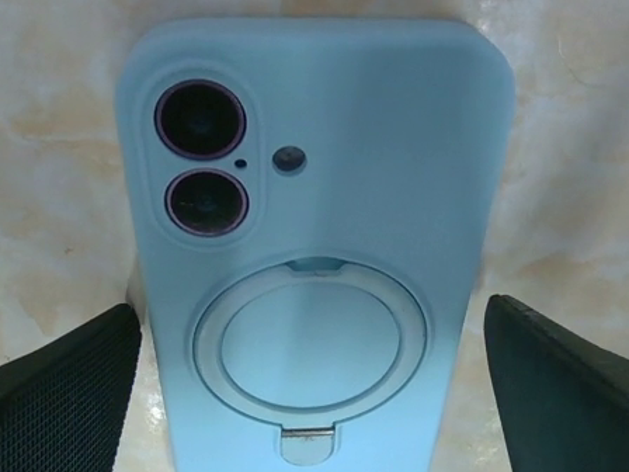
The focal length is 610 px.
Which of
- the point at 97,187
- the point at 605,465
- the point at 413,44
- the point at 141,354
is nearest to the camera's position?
the point at 605,465

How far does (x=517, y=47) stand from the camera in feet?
0.395

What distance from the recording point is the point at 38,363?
0.101 metres

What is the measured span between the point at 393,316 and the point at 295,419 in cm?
4.0

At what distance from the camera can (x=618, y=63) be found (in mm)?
124

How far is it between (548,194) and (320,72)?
0.065 m

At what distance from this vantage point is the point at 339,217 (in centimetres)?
12.8

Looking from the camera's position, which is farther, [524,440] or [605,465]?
[524,440]

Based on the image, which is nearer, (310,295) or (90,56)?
(90,56)

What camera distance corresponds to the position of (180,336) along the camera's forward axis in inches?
5.72

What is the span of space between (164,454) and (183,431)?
0.029 metres

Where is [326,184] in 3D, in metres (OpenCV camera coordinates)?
(0.002, -0.010, 0.122)

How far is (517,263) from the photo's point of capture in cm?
15.3

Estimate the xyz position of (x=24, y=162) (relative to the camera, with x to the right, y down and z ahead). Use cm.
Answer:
(-6.0, -1.5, 12.5)

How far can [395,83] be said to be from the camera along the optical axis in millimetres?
112

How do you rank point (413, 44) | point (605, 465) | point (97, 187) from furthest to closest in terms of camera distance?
1. point (97, 187)
2. point (413, 44)
3. point (605, 465)

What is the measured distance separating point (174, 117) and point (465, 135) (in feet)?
0.185

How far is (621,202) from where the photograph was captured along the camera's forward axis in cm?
14.5

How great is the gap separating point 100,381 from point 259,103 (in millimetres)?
63

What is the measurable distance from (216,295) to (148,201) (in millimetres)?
29

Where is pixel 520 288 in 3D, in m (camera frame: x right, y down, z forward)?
(0.054, 0.014, 0.158)

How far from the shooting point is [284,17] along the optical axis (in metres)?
0.113

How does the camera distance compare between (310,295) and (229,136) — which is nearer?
(229,136)
